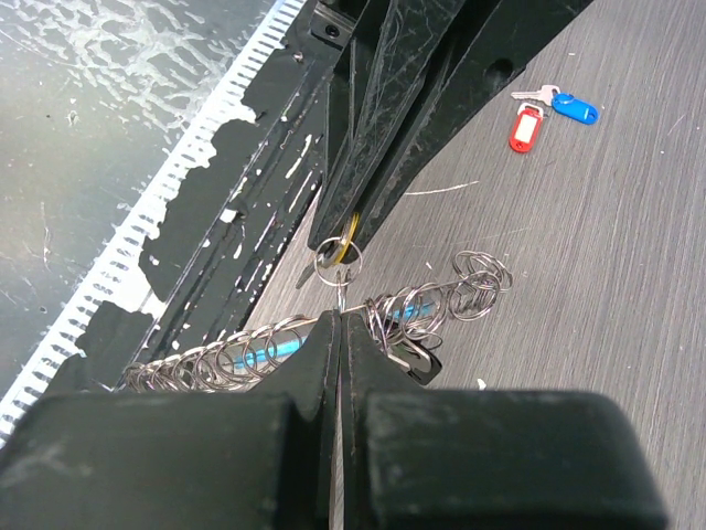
(1) What is the distance between the camera and pixel column 569, row 322?
Solution: 36.9 centimeters
(2) What is the distance between the camera and pixel column 499, row 306?
Solution: 36.7 centimeters
(3) What is the distance between the camera and pixel column 128, row 156?
Solution: 37.4 centimeters
(4) What is the distance between the camera and pixel column 246, row 89?
Solution: 40.4 centimeters
(5) What is the distance between the camera and pixel column 22, row 178?
Solution: 36.0 centimeters
(6) What is the distance between the camera and pixel column 568, row 215?
Solution: 40.0 centimeters
